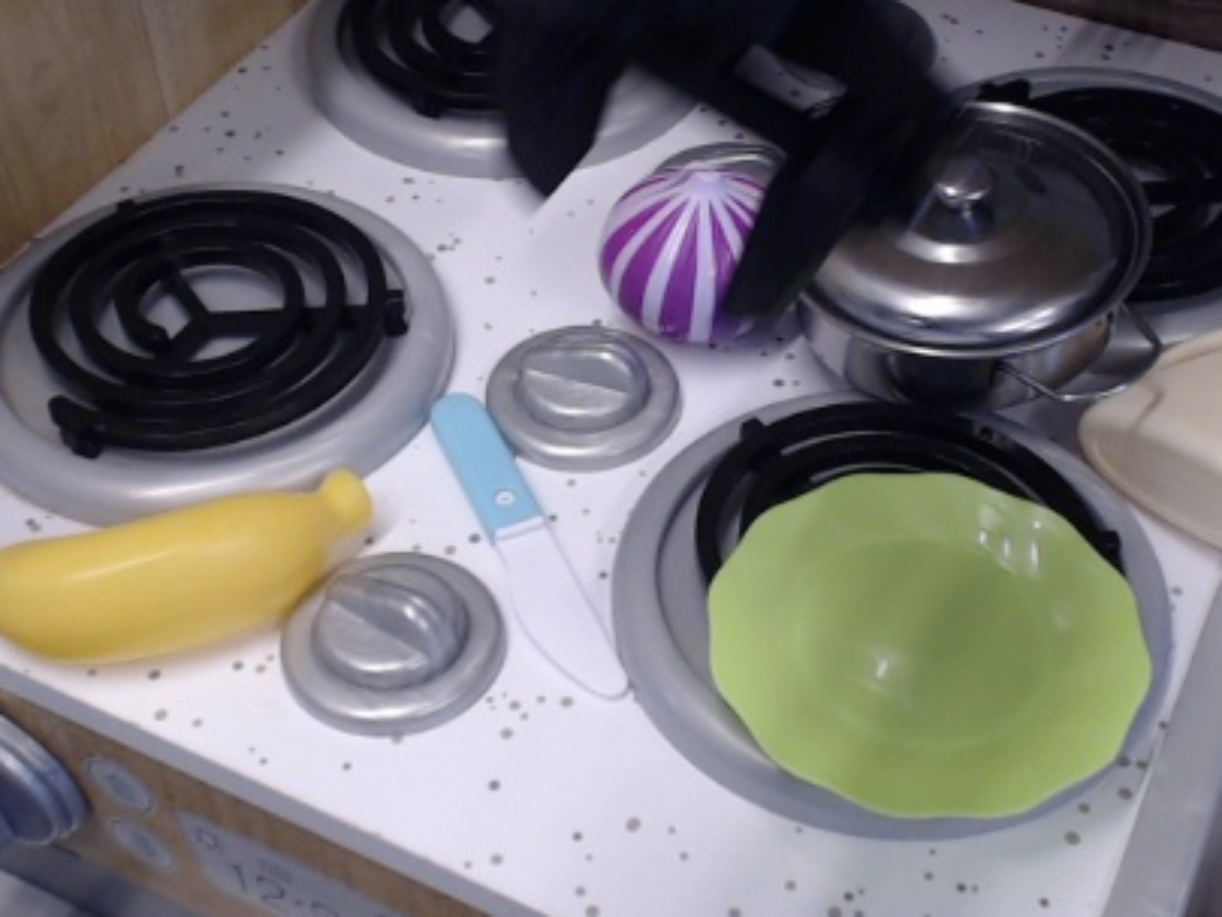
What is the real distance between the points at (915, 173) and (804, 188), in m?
0.02
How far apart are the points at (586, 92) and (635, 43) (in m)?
0.03
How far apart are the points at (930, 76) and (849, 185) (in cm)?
2.5
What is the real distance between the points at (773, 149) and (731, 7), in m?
0.03
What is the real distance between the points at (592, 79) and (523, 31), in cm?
2.9
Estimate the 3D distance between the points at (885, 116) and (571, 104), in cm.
7.4
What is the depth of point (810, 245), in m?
0.35
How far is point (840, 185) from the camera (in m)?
0.34
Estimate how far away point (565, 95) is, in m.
0.37
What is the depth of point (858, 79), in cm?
33.2
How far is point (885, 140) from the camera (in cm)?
34.3
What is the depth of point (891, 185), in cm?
34.3
